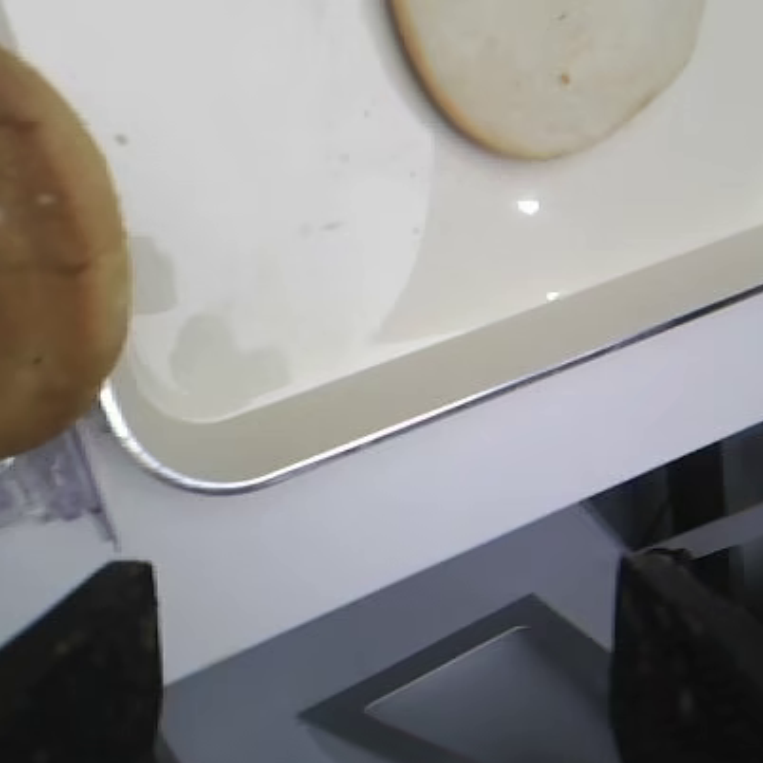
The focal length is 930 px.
fingertips—the tray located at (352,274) distance?
[a] 50.4 cm
[b] 14.1 cm
[c] 26.7 cm
b

